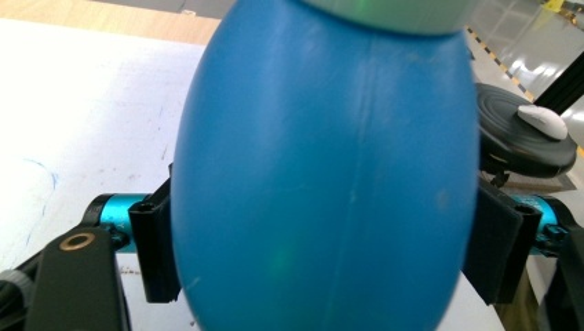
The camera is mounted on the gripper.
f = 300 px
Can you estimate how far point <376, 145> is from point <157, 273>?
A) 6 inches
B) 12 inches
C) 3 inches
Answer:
C) 3 inches
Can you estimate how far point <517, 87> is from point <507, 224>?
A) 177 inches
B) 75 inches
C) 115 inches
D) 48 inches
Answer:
C) 115 inches
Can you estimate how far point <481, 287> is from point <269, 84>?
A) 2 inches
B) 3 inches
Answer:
B) 3 inches
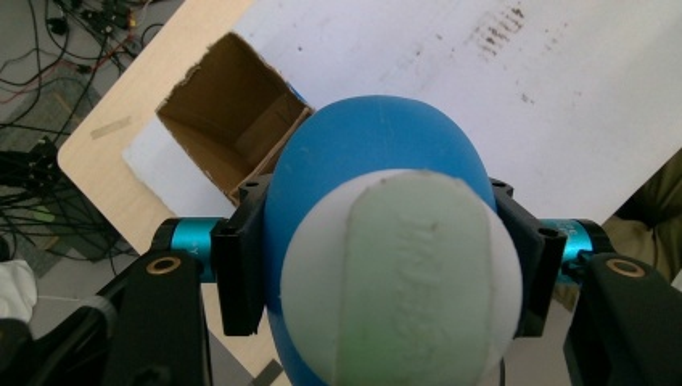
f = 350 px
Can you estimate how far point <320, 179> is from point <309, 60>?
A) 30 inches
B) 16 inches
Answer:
B) 16 inches
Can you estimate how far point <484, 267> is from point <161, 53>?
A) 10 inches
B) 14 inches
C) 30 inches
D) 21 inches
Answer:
D) 21 inches
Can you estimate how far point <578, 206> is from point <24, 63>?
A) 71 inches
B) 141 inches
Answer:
A) 71 inches
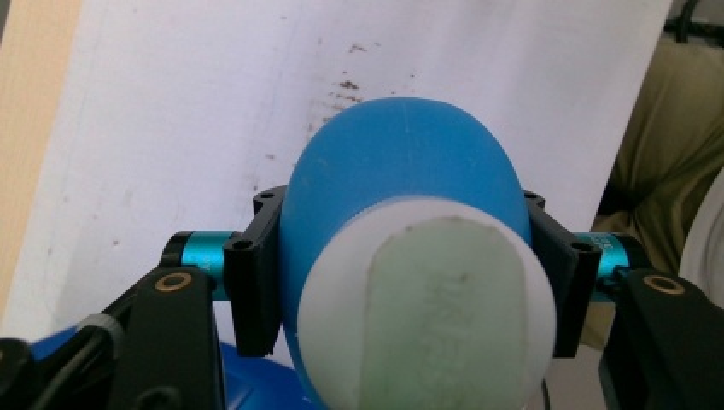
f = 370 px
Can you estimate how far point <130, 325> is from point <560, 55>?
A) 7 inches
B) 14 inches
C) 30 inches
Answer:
B) 14 inches
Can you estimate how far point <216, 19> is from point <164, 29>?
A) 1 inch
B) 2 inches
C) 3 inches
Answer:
B) 2 inches
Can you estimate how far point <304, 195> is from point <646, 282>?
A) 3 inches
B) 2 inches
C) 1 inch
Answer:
A) 3 inches
